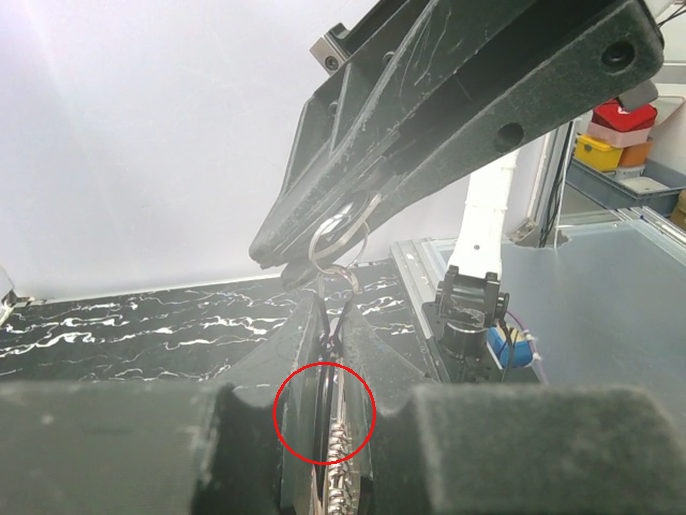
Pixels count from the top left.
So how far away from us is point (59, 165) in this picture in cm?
68.0 centimetres
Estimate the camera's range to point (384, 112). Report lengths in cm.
11.1 centimetres
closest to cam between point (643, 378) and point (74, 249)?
Point (643, 378)
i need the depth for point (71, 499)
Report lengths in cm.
2.8 centimetres
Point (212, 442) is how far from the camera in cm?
3.6 centimetres
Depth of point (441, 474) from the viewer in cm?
3.2 centimetres
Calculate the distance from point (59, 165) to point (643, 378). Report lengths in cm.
92.9 centimetres
